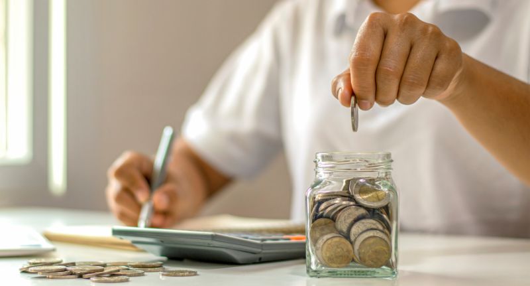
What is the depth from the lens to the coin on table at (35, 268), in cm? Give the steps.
Edge pixels: (19, 268), (53, 268)
Real span across the line of sight ≈ 2.4 cm
Span in pixels = 53 - 19 = 34 px
Focal length ≈ 1200 px
Depth = focal length * real span / span in pixels = 1200 * 2.4 / 34 = 84.7 cm
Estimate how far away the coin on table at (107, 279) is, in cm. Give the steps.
Edge pixels: (90, 280), (129, 279)
Real span across the line of sight ≈ 2.6 cm
Span in pixels = sqrt((129 - 90)^2 + (280 - 279)^2) = 39 px
Depth = focal length * real span / span in pixels = 1200 * 2.6 / 39 = 80.0 cm
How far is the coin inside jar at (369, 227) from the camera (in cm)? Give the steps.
Edge pixels: (349, 238), (388, 231)
Real span across the line of sight ≈ 2.6 cm
Span in pixels = sqrt((388 - 349)^2 + (238 - 231)^2) = 40 px
Depth = focal length * real span / span in pixels = 1200 * 2.6 / 40 = 78.0 cm
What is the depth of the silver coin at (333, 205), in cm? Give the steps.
Edge pixels: (317, 211), (352, 201)
Real span across the line of sight ≈ 2.4 cm
Span in pixels = sqrt((352 - 317)^2 + (211 - 201)^2) = 36 px
Depth = focal length * real span / span in pixels = 1200 * 2.4 / 36 = 80.0 cm
